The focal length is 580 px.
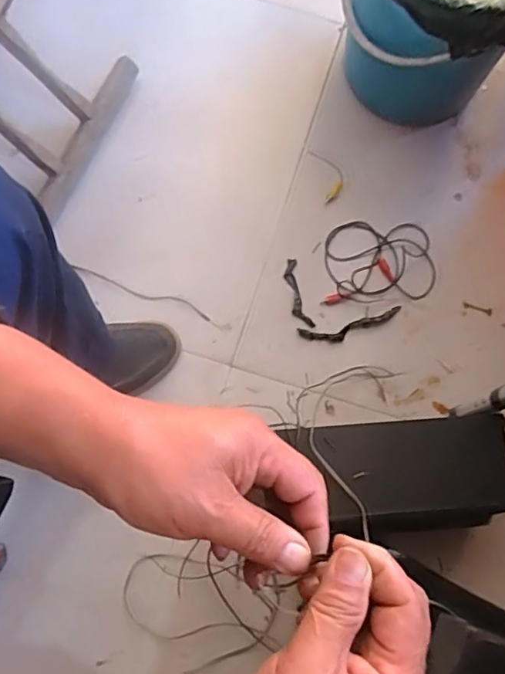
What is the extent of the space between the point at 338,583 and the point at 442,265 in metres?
0.683

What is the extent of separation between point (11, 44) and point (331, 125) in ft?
1.465

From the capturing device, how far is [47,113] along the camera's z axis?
3.041ft

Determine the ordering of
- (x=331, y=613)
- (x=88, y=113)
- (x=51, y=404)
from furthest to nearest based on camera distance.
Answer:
(x=88, y=113)
(x=51, y=404)
(x=331, y=613)

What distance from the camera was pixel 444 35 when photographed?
0.709 metres

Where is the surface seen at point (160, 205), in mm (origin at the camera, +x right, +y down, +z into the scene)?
(-135, -190, 885)

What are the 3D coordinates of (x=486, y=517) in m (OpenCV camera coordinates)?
(0.279, 0.217, 0.662)

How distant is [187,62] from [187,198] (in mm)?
223

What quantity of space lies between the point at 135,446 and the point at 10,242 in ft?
0.590

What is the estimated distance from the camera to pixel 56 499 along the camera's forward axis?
735 millimetres

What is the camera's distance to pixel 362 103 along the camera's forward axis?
908 mm

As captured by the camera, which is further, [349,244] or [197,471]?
[349,244]

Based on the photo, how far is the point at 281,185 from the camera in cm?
89.5

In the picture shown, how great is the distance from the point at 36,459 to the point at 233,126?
0.752 metres

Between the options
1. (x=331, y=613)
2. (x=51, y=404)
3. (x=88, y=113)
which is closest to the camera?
(x=331, y=613)

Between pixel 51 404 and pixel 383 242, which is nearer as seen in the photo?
pixel 51 404

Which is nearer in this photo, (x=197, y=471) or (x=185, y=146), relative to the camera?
(x=197, y=471)

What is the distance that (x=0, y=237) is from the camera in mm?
368

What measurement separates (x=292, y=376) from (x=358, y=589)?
562mm

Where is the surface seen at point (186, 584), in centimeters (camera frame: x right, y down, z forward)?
(-8.3, 31.5, 70.1)

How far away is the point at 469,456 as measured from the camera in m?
0.666

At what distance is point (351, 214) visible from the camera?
873mm

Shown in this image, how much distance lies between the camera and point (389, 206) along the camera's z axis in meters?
0.871
